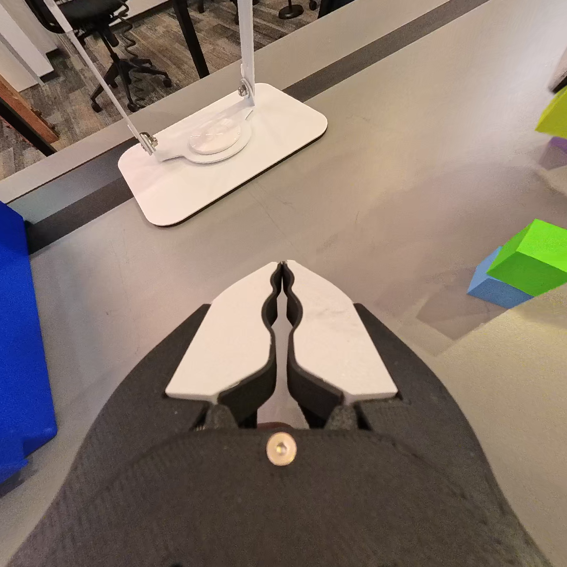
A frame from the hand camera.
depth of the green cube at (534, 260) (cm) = 11.9
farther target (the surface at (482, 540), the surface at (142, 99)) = surface at (142, 99)
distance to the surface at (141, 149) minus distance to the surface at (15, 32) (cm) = -186.3
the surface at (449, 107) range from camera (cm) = 25.2
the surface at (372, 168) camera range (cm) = 23.0
